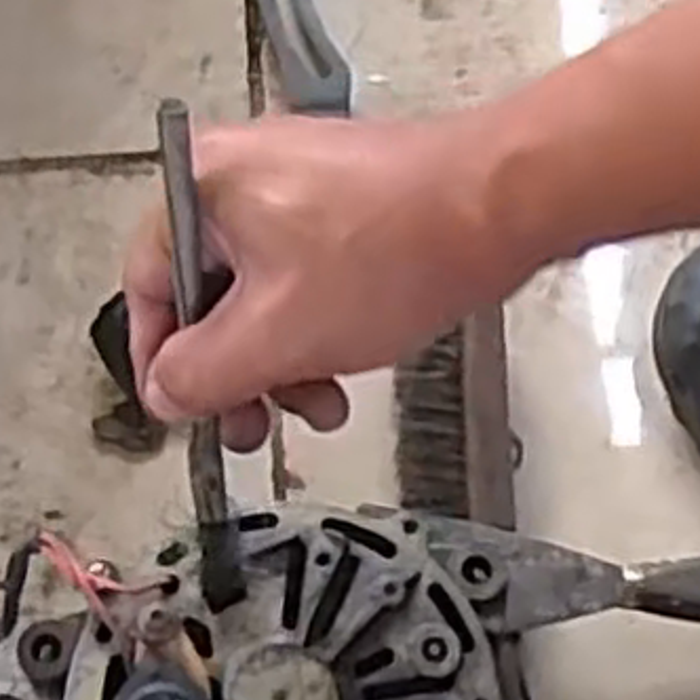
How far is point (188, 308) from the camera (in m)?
0.394
